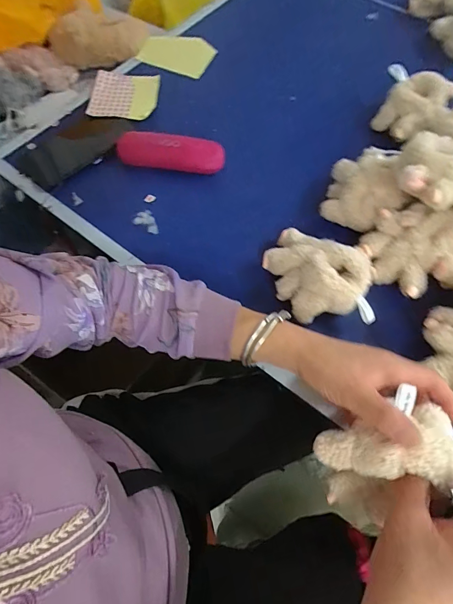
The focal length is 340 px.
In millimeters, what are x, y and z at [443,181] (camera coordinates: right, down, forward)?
(227, -126, 358)

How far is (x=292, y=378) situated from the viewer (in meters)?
0.371

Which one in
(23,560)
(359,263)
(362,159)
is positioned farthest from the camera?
(362,159)

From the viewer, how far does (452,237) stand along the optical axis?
38.7cm

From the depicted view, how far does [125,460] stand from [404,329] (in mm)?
404

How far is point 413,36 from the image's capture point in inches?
26.39

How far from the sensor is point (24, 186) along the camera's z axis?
46.7 cm

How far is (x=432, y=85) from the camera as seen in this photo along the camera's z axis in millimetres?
498

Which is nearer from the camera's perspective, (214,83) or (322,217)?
(322,217)

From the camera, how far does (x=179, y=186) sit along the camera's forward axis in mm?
484

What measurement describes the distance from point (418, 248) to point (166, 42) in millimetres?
540

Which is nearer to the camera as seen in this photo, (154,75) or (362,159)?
(362,159)

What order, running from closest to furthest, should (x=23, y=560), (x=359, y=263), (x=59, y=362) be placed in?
(x=23, y=560), (x=359, y=263), (x=59, y=362)

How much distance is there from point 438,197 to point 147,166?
0.369 m

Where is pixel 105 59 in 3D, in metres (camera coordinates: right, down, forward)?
(-0.209, -0.421, 0.592)

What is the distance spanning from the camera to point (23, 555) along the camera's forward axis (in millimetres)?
196

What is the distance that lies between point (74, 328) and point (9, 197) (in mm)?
297

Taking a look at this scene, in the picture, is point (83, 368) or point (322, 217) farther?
point (83, 368)

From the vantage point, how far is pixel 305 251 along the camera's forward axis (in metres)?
0.386

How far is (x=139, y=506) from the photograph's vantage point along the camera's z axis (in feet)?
1.189

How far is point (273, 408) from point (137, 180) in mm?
363

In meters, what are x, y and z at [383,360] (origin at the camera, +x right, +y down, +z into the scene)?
(0.138, 0.052, 0.301)

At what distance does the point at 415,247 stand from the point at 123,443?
41.5cm
